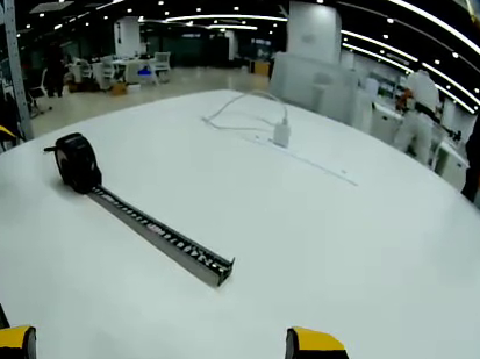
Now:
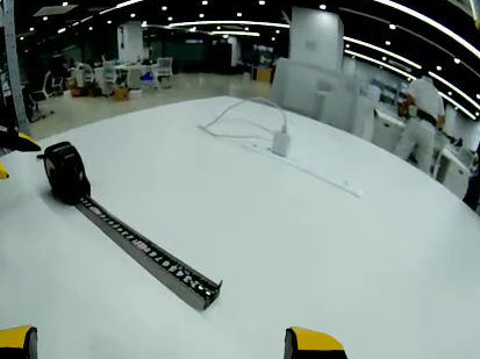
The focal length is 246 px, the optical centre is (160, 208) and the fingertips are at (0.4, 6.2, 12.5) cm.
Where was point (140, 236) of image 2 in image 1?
[153, 220]
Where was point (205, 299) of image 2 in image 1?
[219, 275]
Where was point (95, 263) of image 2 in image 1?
[111, 246]
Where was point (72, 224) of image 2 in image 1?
[85, 212]
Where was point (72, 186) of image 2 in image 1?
[84, 176]
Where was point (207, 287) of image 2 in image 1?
[220, 264]
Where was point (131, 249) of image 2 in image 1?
[146, 232]
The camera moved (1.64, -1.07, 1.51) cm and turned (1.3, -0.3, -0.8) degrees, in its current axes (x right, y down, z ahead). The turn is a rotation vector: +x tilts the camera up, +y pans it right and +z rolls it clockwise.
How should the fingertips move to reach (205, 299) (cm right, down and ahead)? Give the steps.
Match in image 1: (219, 275)
Lens distortion: too large to triangulate
Estimated depth ~ 20.7 cm
Right of the camera ~ 4.0 cm
Down from the camera ~ 8.1 cm
Offset = (right, down, depth) - fingertips = (4.0, 8.1, 20.7) - (0.4, 6.2, 12.5) = (3.6, 1.9, 8.2) cm
If I closed now, would that point be between the fingertips? no
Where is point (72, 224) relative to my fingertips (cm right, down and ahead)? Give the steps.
Match in image 1: (85, 212)
Lens distortion: too large to triangulate
Estimated depth ~ 31.0 cm
Right of the camera ~ -11.6 cm
Down from the camera ~ 2.1 cm
Offset = (right, down, depth) - fingertips = (-11.6, 2.1, 31.0) - (0.4, 6.2, 12.5) = (-12.0, -4.1, 18.5) cm
If I closed now, would that point be between the fingertips? no
